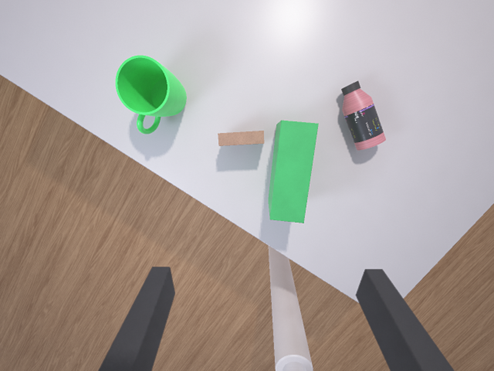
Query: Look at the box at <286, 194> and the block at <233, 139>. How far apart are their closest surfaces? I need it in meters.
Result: 0.02 m.
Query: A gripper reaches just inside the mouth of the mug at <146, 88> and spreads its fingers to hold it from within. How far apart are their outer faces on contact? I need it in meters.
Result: 0.08 m.
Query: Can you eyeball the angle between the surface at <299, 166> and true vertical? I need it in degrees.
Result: 90°.
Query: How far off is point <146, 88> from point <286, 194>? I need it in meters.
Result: 0.33 m.
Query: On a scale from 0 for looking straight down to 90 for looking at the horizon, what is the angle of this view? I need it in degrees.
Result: 12°.
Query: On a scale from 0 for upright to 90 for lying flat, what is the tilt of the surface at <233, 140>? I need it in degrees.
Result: 90°.
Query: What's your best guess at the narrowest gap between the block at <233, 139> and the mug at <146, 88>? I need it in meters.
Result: 0.09 m.
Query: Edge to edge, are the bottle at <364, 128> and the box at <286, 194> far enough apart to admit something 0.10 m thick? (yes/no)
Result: No.
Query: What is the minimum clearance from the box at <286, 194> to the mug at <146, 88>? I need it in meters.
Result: 0.18 m.
